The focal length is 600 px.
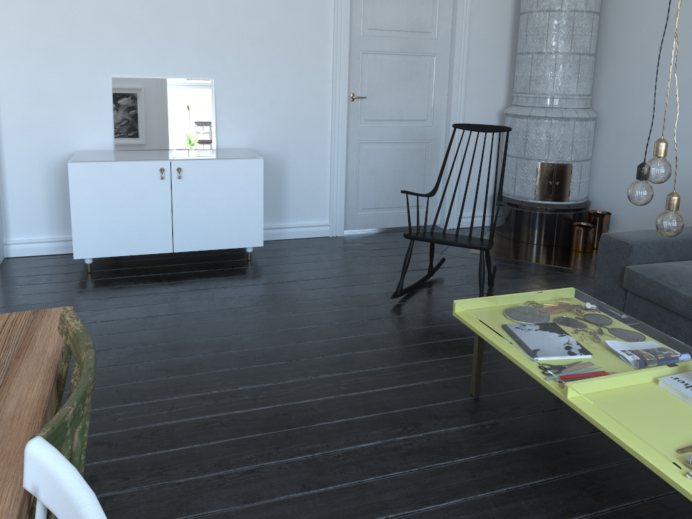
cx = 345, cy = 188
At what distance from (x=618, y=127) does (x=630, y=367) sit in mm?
6990

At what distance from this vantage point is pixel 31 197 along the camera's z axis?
409 centimetres

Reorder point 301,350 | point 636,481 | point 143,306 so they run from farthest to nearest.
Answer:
point 143,306
point 301,350
point 636,481

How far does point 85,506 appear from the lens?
0.67 m

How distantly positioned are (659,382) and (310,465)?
979 cm

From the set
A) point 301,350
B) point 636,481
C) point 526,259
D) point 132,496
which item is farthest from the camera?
point 526,259

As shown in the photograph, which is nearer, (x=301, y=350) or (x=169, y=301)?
(x=301, y=350)

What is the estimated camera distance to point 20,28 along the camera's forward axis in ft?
12.7

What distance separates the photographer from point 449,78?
5.01 meters

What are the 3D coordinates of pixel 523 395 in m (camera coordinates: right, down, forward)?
(0.74, 0.87, 2.49)

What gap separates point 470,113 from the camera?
5.08 meters

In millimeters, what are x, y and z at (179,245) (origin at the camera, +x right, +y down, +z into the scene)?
(-1099, 377, 3926)

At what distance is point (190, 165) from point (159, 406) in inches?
72.2

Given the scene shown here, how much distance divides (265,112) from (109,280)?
1.65 m

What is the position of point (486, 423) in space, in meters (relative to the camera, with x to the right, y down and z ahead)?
(0.54, 0.90, 2.29)

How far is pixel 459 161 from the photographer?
510 centimetres

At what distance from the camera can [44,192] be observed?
4116 millimetres

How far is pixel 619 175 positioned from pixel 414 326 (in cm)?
248

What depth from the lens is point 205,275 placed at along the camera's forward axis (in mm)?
3854

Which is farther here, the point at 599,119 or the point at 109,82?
the point at 599,119

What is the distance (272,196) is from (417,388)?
242cm

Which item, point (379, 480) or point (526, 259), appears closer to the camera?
point (379, 480)

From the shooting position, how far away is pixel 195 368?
2.65 m
